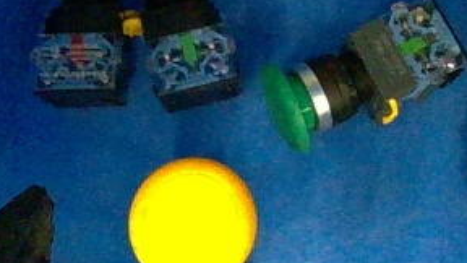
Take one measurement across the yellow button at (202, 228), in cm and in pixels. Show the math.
True span ≈ 3.9 cm
Edges: (129, 209), (255, 242)
Span in the image = √((255 - 129)² + (242 - 209)²) = 130 px
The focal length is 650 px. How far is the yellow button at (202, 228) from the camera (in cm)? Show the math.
Depth = focal length · true span / span in the image = 650 · 3.9 / 130 = 19.5 cm
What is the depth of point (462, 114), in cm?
27.7
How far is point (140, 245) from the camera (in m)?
0.19
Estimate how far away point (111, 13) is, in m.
0.26
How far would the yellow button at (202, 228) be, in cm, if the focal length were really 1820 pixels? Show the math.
Depth = focal length · true span / span in the image = 1820 · 3.9 / 130 = 54.6 cm
